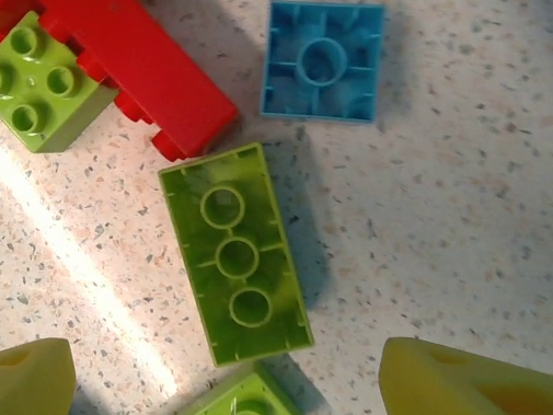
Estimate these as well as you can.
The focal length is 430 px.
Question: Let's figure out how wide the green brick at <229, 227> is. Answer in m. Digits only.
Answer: 0.031

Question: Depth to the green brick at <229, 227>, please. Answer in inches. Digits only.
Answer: 5.0

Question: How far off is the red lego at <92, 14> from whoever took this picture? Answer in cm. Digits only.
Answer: 11.5

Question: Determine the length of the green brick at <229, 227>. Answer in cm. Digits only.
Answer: 6.5

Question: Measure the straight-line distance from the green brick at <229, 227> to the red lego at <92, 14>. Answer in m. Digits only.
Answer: 0.070

